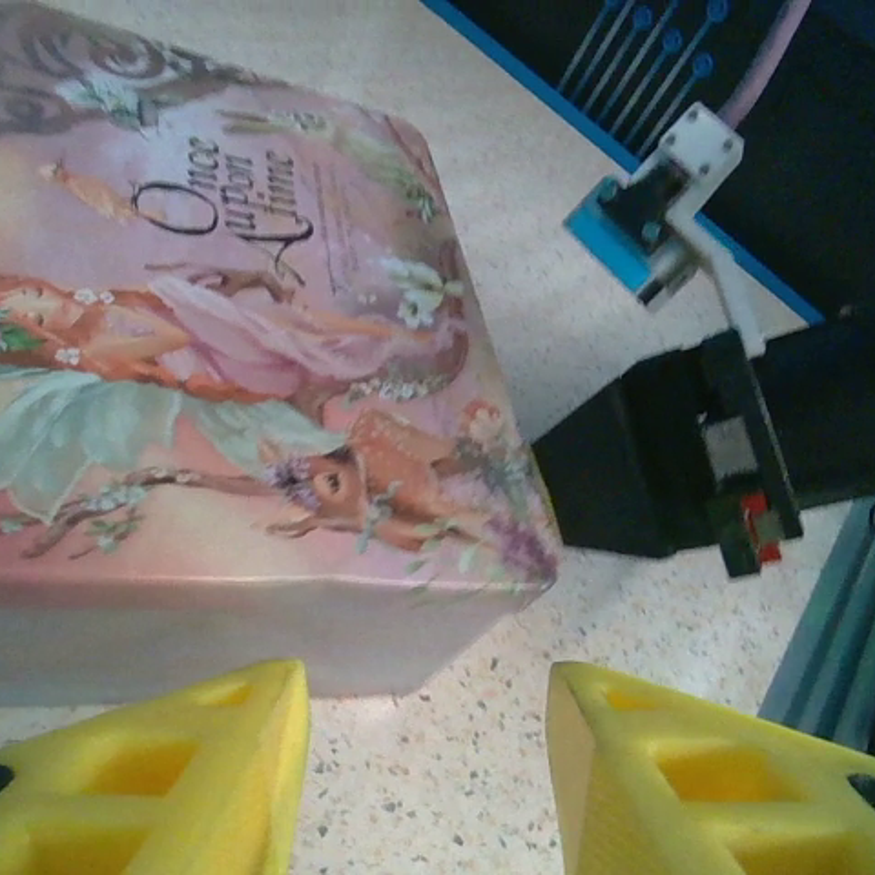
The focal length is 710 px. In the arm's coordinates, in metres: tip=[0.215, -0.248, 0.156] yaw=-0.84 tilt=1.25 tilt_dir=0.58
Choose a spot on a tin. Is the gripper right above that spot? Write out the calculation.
Tin: pixel (183, 365)
Going straight down, the gripper lands at: (296, 814)
Error right in the picture ~ -0.046 m
Error up in the picture ~ 0.103 m
Picture right, in the arm's axes = (cos(yaw), sin(yaw)) = (cos(-0.84), sin(-0.84)) = (0.667, -0.745)
Picture up, in the arm's axes = (-sin(yaw), cos(yaw)) = (0.745, 0.667)
Move = error right * picture right + error up * picture up = -0.046 * (0.667, -0.745) + 0.103 * (0.745, 0.667) = (0.046, 0.103) m
New position = tip + move = (0.215, -0.248) + (0.046, 0.103) = (0.261, -0.145) m
Distance to move = sqrt(0.046**2 + 0.103**2) = 0.113 m
Lined up (within 0.02 m)? 0.113 >= 0.02, so no
